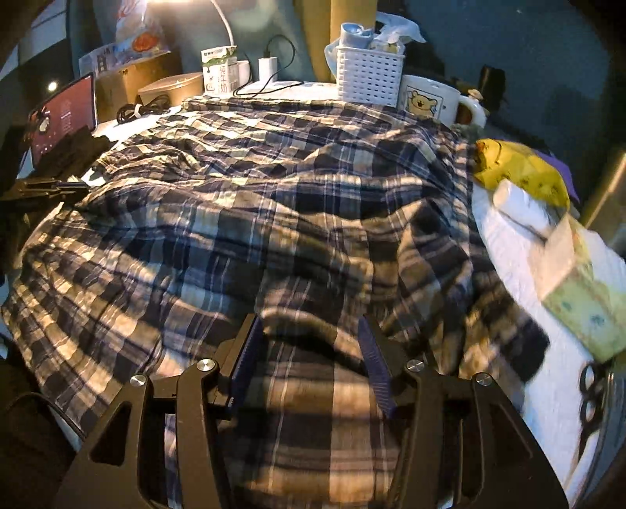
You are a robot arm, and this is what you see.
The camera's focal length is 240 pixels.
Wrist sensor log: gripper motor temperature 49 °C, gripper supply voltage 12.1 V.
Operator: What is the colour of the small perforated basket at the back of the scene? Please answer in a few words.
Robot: White
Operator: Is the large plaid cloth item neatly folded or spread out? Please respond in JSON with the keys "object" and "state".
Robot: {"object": "plaid cloth item", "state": "spread out"}
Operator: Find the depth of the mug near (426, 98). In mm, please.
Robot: 265 millimeters
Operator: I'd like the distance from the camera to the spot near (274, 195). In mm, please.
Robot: 179 millimeters
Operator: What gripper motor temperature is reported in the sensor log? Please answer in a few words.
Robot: 49 °C
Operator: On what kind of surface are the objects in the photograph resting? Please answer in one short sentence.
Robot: The objects are resting on a white tabletop.
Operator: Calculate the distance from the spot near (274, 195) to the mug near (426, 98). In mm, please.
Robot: 288 millimeters
